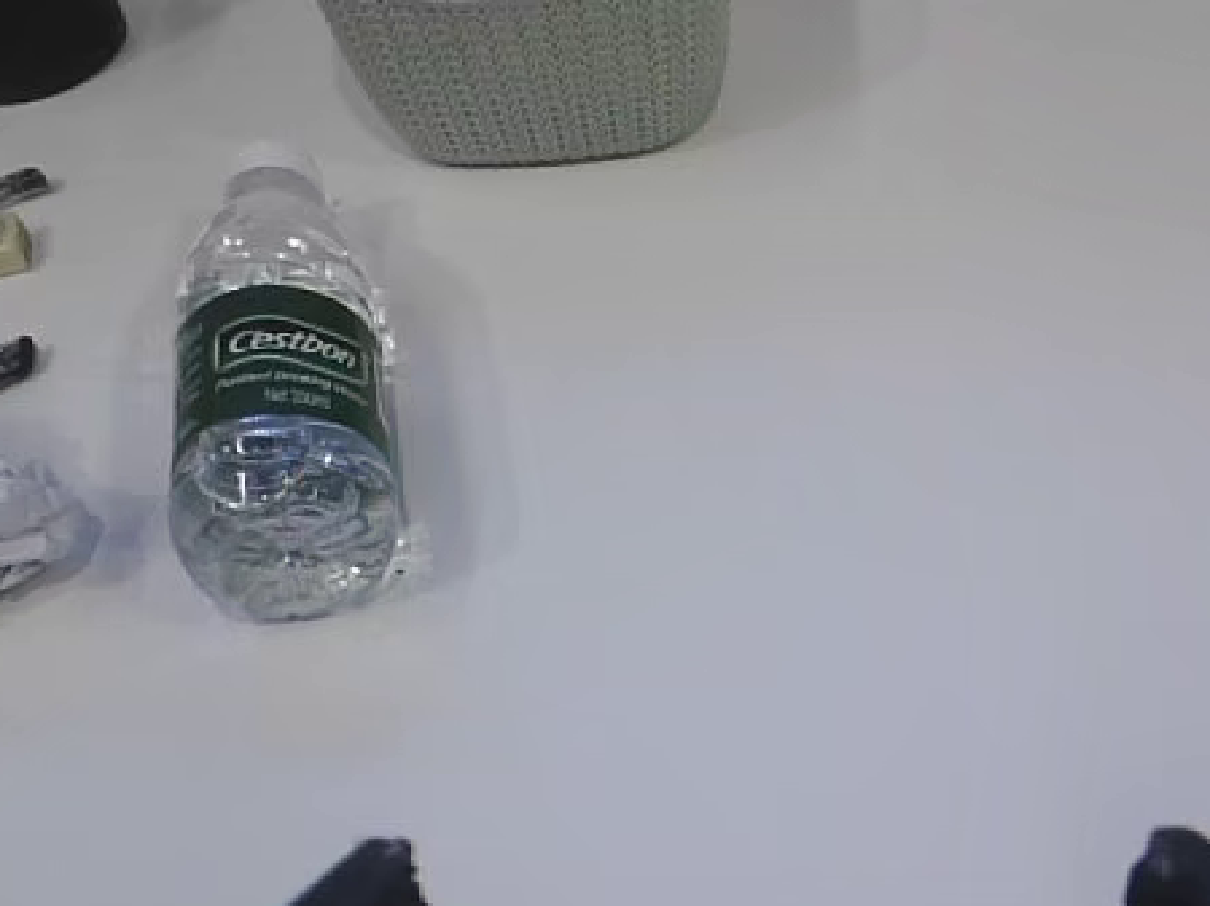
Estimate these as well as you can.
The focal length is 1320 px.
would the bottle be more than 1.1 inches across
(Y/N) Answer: Y.
